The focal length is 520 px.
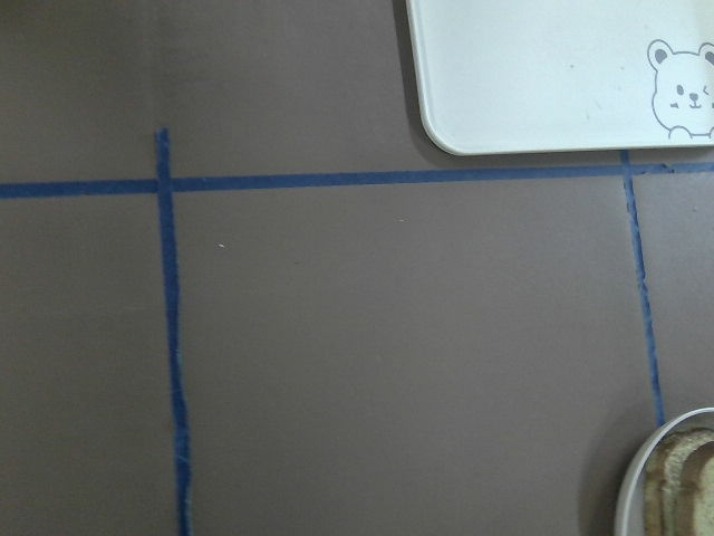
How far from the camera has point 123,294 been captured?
13.01 inches

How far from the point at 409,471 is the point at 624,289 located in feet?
0.826

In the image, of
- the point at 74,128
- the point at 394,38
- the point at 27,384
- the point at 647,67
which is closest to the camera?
the point at 27,384

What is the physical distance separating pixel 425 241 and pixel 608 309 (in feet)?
0.603

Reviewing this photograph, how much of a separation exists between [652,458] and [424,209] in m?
0.281

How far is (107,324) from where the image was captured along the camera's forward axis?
1.068ft

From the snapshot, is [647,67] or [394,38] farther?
[647,67]

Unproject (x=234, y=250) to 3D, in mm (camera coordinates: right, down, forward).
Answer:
(-84, -14, 356)

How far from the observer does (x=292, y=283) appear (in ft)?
1.202

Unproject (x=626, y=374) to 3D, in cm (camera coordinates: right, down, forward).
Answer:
(23.5, 9.1, 45.4)

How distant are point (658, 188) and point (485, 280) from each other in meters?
0.212

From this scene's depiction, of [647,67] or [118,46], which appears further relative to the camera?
[647,67]

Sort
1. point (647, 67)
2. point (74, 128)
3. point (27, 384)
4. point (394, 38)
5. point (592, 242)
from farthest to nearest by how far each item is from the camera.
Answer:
point (647, 67)
point (592, 242)
point (394, 38)
point (74, 128)
point (27, 384)

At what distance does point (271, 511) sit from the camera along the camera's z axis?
13.62 inches

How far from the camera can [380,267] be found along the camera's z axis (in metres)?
0.389

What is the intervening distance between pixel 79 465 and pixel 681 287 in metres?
0.512

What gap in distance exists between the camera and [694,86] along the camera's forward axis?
513 millimetres

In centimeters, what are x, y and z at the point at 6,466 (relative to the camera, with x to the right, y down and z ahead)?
(-20.5, 11.4, 30.1)

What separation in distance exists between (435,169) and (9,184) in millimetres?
293

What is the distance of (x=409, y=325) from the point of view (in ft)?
1.287

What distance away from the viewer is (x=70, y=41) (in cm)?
33.6

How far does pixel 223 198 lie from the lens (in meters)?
0.357

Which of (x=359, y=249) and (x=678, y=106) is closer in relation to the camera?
(x=359, y=249)
